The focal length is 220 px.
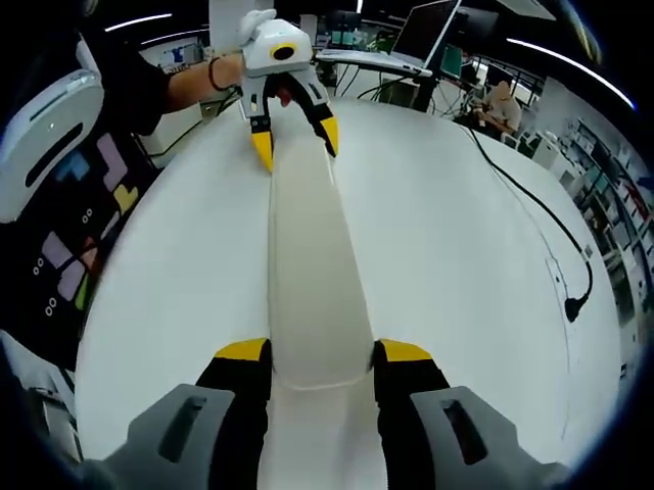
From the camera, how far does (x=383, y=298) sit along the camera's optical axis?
0.154 m

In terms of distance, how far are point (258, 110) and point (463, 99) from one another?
1.936 m

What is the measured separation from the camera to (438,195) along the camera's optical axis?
0.232m

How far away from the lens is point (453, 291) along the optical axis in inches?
6.24

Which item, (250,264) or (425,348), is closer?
(425,348)

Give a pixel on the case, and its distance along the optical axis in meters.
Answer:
[307, 255], 0.138 meters

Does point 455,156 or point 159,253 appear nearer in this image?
point 159,253

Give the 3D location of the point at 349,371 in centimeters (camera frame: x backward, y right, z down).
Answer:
(-9.6, 1.3, 6.5)

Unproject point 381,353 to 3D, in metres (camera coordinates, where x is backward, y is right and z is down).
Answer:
(-0.092, 0.028, 0.053)

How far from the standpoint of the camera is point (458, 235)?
0.196 m

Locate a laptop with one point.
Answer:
[424, 31]

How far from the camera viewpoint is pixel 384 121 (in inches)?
14.03

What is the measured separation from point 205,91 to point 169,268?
12.08 inches

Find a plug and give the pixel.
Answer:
(572,306)

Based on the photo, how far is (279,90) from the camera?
22.8cm

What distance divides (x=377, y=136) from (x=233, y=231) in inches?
10.49

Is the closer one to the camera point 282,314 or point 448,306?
point 282,314

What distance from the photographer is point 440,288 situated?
0.160 meters

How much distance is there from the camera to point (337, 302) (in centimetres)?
12.0

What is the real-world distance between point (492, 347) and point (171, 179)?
0.404 metres
